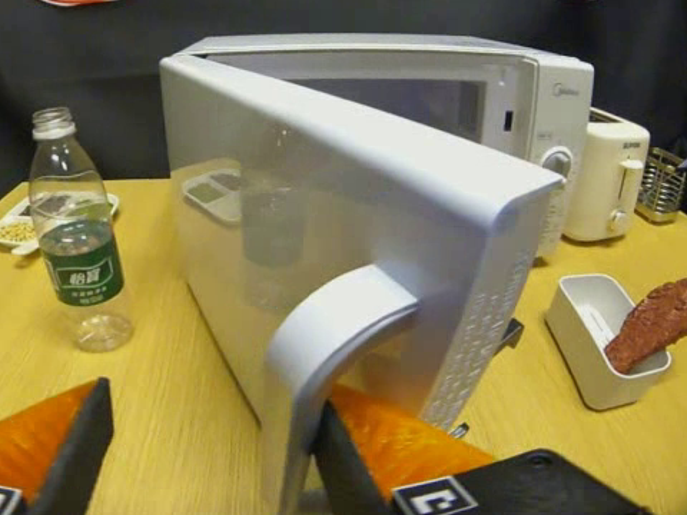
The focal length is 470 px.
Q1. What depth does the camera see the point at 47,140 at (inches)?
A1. about 9.3 inches

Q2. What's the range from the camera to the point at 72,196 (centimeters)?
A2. about 25.9 centimeters

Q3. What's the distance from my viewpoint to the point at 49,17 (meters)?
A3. about 0.518 meters

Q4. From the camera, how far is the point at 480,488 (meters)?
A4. about 0.085 meters

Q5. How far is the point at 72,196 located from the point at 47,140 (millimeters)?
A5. about 46 millimeters

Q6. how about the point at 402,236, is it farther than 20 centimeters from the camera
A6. no

